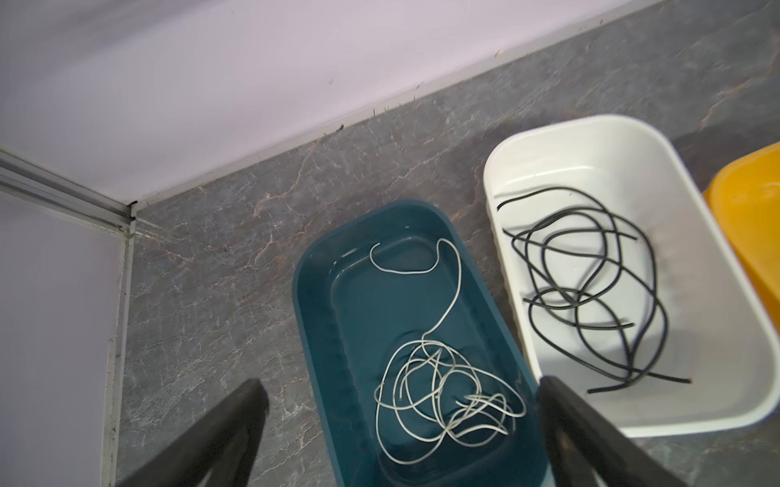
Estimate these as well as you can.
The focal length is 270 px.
From the hand camera, give the white tub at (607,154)'s vertical offset from the gripper centerline. Report lengths in centimetres.
Answer:
Up 3.4 centimeters
What's the fingertip-to-target distance if the target is the teal bin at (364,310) in centimetres?
Answer:
21.5 centimeters
If the gripper were to line up with the white tub, would it shift left or right?
Answer:
Right
How far in front of the tool tip does the white tub sit along the approach axis, ignoring sideways offset in centimetres?
Answer:
22.8 centimeters
